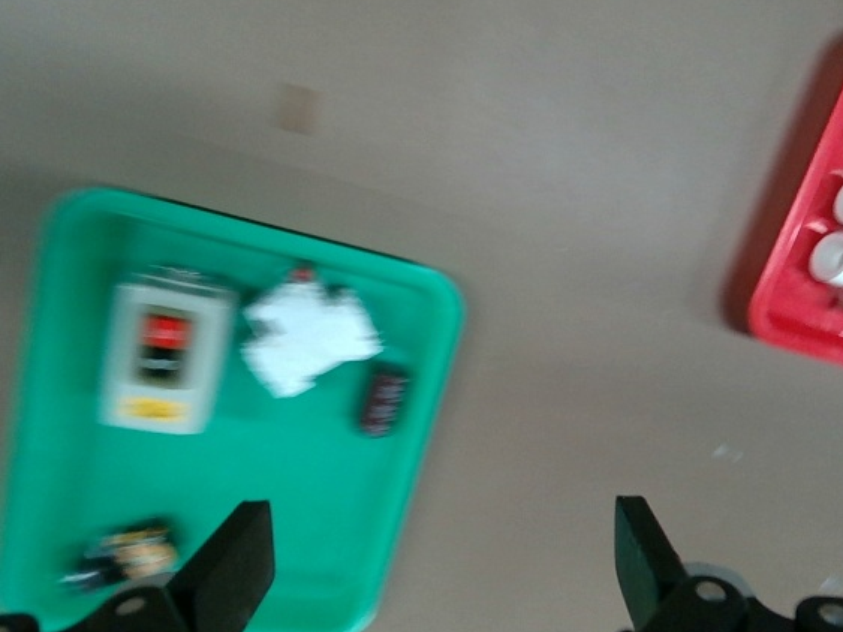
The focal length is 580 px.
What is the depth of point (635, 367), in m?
0.499
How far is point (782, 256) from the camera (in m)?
0.470
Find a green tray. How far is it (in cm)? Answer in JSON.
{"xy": [84, 476], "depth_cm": 42.4}
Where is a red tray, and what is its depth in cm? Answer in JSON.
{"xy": [797, 313], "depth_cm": 51.3}
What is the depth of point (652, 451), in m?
0.529
